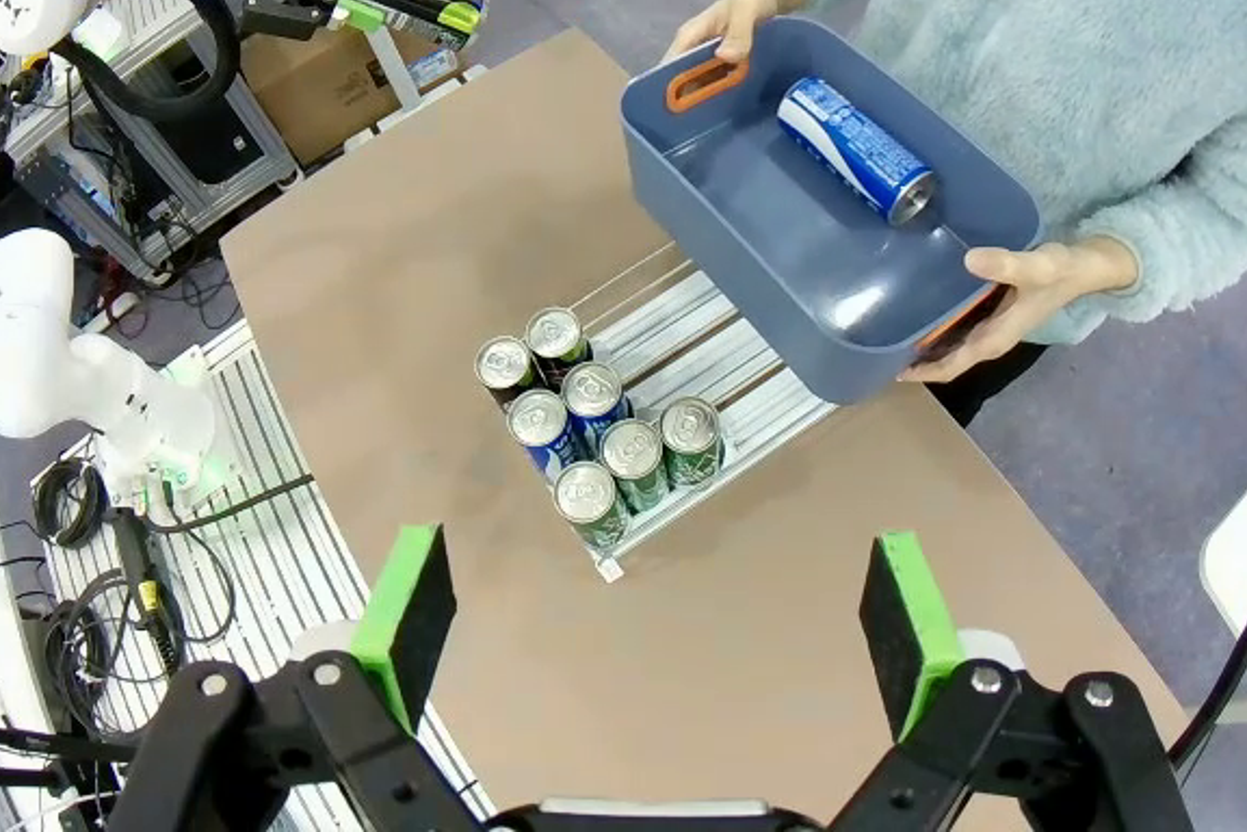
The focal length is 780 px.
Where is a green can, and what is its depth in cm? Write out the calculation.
Location: (589, 505)
Endpoints: (570, 524), (614, 485)
Apparent size = √((614 − 570)² + (524 − 485)²) = 59 px
True size ≈ 4.8 cm
Distance from the camera = focal length × true size ÷ apparent size = 780 × 4.8 ÷ 59 = 63.5 cm
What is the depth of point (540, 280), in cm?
88.8
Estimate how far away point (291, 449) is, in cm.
97.2
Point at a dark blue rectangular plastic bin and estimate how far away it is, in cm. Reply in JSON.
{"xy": [845, 291], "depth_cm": 57.7}
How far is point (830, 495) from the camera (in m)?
0.744
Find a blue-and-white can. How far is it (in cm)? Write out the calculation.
Location: (858, 150)
Endpoints: (791, 90), (922, 207)
Apparent size = √((922 − 791)² + (207 − 90)²) = 176 px
True size ≈ 13.8 cm
Distance from the camera = focal length × true size ÷ apparent size = 780 × 13.8 ÷ 176 = 61.2 cm
